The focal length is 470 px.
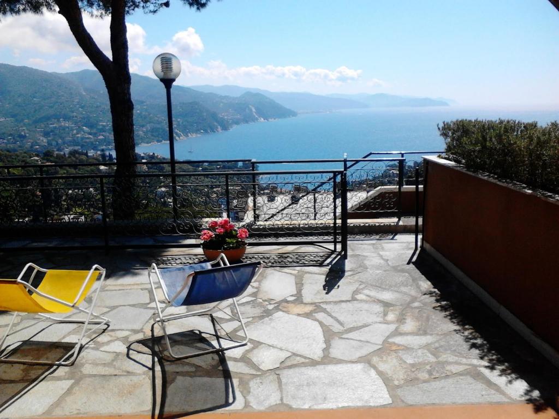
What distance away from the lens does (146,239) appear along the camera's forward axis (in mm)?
6547

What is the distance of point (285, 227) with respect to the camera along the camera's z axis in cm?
678

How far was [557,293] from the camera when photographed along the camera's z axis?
2.98 metres

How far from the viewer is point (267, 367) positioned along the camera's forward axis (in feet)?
10.2

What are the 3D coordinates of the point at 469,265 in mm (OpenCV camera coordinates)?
(1785, 532, 4457)

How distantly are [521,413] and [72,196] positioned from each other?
6.36 m

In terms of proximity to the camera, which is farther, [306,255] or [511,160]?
[306,255]

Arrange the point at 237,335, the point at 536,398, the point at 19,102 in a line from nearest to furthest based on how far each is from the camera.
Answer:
the point at 536,398 → the point at 237,335 → the point at 19,102

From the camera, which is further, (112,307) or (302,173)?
(302,173)

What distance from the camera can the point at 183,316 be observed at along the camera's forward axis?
3.93 meters

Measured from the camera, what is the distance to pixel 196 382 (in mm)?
2949

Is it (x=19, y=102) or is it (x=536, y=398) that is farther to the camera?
(x=19, y=102)

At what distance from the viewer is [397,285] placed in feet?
15.0

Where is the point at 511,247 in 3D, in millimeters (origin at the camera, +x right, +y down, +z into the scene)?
(1763, 289, 3604)

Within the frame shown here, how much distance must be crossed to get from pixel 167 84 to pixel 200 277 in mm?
4694

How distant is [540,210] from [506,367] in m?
1.06

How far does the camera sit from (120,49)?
311 inches

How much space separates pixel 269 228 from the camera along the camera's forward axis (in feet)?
21.9

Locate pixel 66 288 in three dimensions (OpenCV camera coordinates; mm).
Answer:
(-1609, 601, 3584)

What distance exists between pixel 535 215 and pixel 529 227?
121mm

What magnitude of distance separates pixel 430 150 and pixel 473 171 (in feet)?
12.7

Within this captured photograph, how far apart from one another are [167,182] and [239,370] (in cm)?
444

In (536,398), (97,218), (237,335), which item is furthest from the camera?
(97,218)
